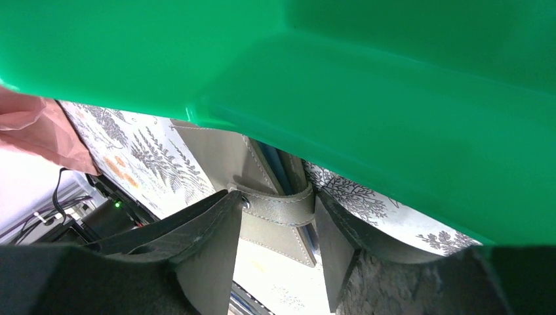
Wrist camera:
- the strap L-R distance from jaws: right: 0.005 m
